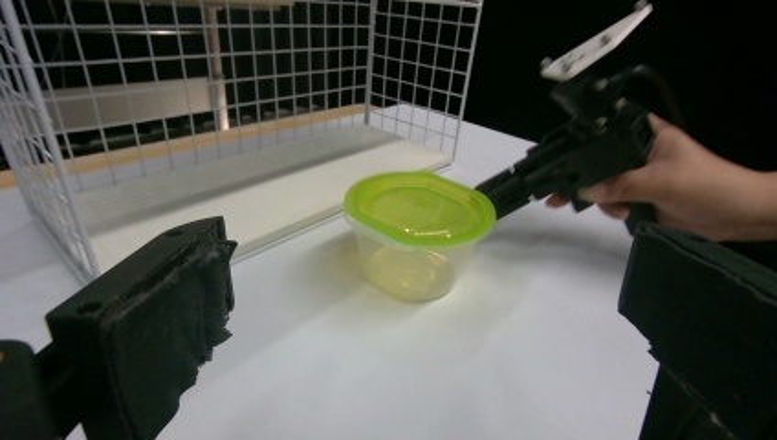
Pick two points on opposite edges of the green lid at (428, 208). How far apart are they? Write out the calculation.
Real size: about 10.7 cm
Endpoints: (345, 208), (493, 208)
Apparent size = 493 - 345 = 148 px
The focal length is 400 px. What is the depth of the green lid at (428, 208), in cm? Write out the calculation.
Distance from the camera = focal length * real size / apparent size = 400 * 10.7 / 148 = 28.9 cm
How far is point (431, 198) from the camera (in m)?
0.310
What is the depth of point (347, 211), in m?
0.265
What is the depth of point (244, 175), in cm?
40.2
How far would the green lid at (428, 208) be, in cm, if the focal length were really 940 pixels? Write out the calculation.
Distance from the camera = focal length * real size / apparent size = 940 * 10.7 / 148 = 68.0 cm
